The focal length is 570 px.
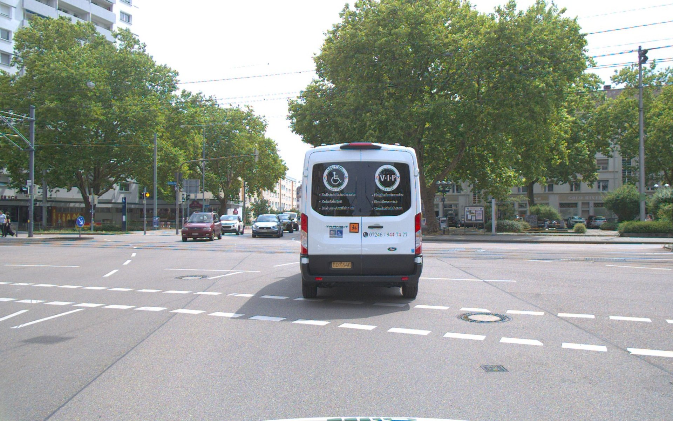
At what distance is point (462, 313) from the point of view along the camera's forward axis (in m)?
8.34

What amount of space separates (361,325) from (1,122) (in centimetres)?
6689

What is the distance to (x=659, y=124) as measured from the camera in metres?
57.3

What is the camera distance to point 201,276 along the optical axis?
13519 millimetres

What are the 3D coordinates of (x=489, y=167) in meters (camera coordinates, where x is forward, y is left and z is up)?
(48.01, -12.49, 3.18)

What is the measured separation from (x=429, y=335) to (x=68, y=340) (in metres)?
4.37

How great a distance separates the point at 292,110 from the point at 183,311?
34.5m

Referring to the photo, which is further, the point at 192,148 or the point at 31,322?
the point at 192,148

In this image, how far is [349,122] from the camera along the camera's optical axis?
128 ft

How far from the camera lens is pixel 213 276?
43.9ft

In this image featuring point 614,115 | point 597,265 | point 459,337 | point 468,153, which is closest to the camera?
point 459,337

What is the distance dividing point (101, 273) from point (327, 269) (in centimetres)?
840

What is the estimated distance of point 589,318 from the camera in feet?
25.6

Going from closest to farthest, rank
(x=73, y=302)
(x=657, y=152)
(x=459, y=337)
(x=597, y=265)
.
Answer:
(x=459, y=337) < (x=73, y=302) < (x=597, y=265) < (x=657, y=152)

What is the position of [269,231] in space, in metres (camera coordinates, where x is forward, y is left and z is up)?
(35.57, 4.54, -1.45)

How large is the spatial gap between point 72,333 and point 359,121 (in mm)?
33150

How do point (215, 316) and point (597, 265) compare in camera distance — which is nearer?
point (215, 316)

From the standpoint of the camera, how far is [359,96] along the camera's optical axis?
38.9m

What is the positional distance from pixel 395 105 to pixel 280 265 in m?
26.0

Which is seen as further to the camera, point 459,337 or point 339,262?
point 339,262

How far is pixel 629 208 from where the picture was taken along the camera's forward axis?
51.2 meters

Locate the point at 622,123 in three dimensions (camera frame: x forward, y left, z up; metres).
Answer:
(67.99, -33.66, 9.58)

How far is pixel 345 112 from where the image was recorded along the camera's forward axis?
39276mm
